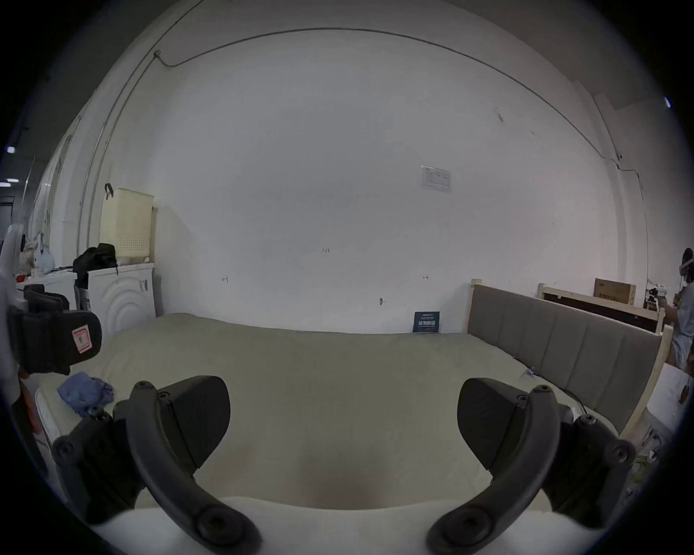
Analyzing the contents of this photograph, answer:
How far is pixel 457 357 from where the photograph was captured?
0.80 meters

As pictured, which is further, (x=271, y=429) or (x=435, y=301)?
(x=435, y=301)

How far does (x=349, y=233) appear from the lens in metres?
1.14

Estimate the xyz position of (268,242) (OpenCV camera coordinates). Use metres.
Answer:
(-0.459, -0.203, 1.123)

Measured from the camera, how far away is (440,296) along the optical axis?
1.20 metres

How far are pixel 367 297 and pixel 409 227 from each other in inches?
18.99

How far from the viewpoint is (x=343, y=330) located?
3.904 ft

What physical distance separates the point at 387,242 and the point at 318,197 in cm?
47.7

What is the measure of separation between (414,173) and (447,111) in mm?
692

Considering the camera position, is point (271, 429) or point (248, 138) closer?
point (271, 429)

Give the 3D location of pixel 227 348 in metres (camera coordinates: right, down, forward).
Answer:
(-0.530, 0.313, 0.778)

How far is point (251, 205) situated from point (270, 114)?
66.0 centimetres

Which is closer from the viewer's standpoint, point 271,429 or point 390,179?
point 271,429

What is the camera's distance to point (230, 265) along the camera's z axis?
3.689 feet

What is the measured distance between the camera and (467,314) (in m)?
1.18

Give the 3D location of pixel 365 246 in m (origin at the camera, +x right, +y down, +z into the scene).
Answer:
(0.104, -0.178, 1.153)

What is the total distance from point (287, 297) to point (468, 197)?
4.360 ft

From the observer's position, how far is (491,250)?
1188 mm

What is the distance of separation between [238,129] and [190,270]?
1.00 meters

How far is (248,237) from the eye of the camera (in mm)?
1114

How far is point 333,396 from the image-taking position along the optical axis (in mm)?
556
